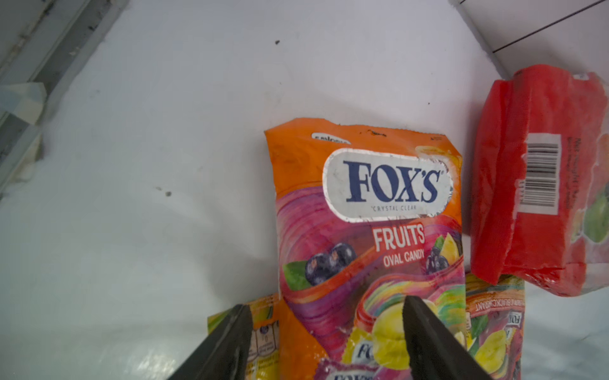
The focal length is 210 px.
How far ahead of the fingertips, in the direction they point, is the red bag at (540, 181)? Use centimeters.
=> 5.9 cm
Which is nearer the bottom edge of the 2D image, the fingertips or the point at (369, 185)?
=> The fingertips
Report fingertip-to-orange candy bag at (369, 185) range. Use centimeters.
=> 6.3 cm
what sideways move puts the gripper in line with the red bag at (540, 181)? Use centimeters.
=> Right by 14.1 cm
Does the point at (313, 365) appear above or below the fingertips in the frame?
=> Below
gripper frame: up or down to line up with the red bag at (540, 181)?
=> Up
